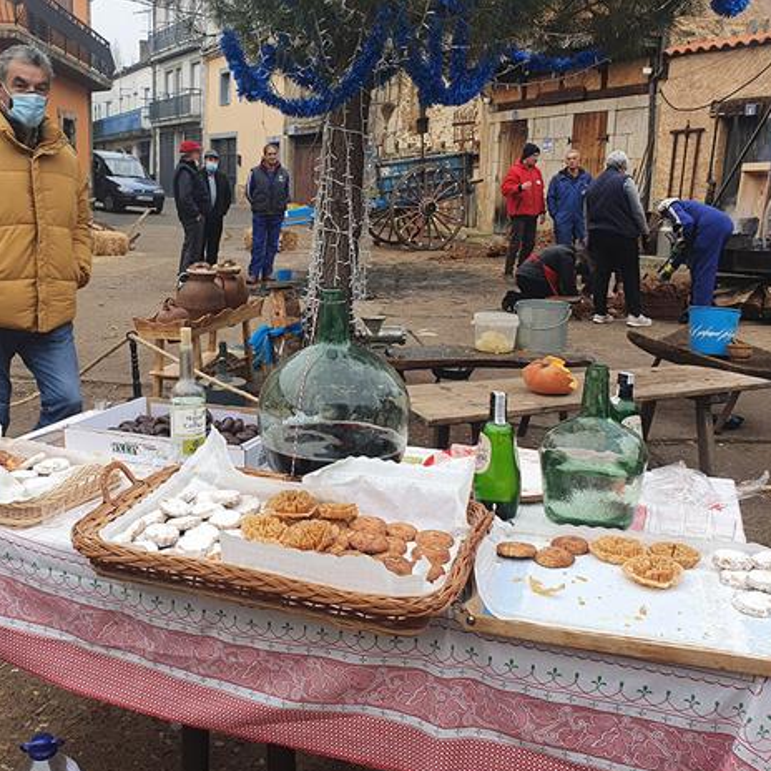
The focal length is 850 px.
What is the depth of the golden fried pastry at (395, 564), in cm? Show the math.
Edge pixels: (377, 558), (412, 567)
True size: about 5.6 cm
Size in the image = sqrt((412 - 377)^2 + (567 - 558)^2) = 36 px
Distance = focal length * true size / size in the image = 850 * 5.6 / 36 = 132.2 cm
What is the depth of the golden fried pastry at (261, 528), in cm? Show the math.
Edge pixels: (241, 522), (287, 527)
True size: about 7.9 cm
Size in the image = sqrt((287 - 241)^2 + (527 - 522)^2) = 46 px
Distance = focal length * true size / size in the image = 850 * 7.9 / 46 = 146.0 cm
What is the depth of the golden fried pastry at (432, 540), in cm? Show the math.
Edge pixels: (415, 538), (453, 541)
True size: about 6.5 cm
Size in the image = sqrt((453 - 415)^2 + (541 - 538)^2) = 38 px
Distance = focal length * true size / size in the image = 850 * 6.5 / 38 = 145.4 cm
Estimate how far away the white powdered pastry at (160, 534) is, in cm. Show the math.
Edge pixels: (136, 537), (179, 537)
True size: about 7.6 cm
Size in the image = 179 - 136 = 43 px
Distance = focal length * true size / size in the image = 850 * 7.6 / 43 = 150.2 cm
